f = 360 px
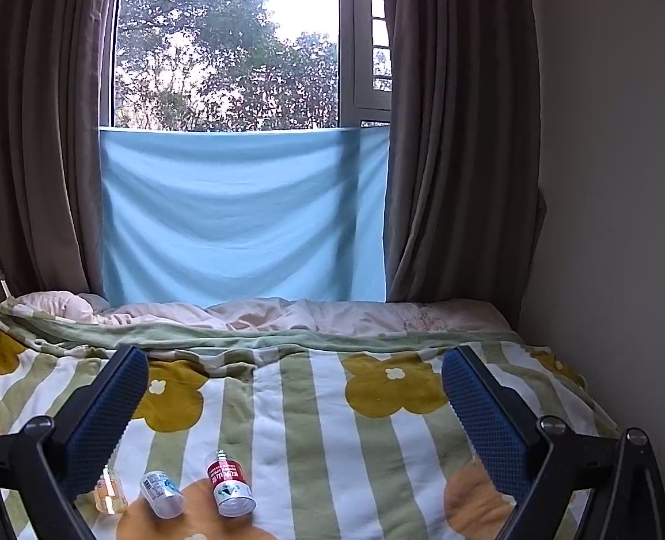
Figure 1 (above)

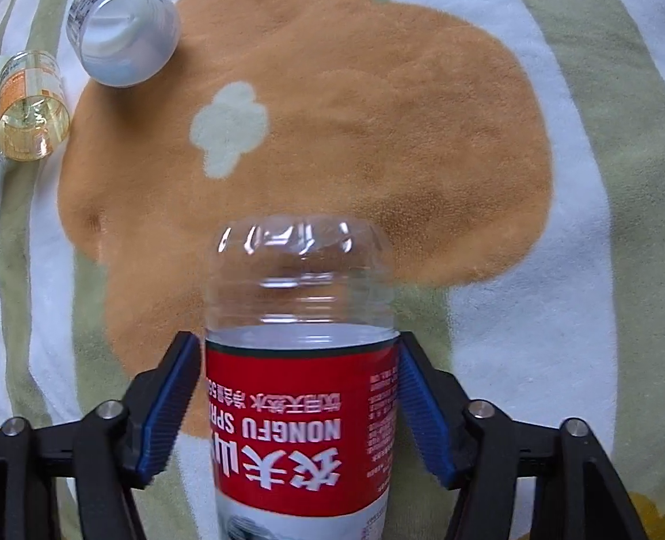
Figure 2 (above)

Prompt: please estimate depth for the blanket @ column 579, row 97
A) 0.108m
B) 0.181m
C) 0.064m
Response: A

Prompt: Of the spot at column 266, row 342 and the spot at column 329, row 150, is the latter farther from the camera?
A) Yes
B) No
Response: A

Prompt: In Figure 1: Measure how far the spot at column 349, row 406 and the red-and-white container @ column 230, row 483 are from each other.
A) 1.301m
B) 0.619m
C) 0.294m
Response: C

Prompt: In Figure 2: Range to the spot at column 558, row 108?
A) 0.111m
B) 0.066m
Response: A

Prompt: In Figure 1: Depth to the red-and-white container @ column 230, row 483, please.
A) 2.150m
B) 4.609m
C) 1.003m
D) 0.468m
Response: D

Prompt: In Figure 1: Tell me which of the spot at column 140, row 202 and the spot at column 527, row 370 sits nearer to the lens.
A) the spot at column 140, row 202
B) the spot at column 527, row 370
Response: B

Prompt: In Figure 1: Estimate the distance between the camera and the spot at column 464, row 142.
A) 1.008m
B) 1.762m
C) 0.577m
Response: A

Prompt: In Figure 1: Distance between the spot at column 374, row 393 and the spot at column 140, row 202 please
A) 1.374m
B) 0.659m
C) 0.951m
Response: C

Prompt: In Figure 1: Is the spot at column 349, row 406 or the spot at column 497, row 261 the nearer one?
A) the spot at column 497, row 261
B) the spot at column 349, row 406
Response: B

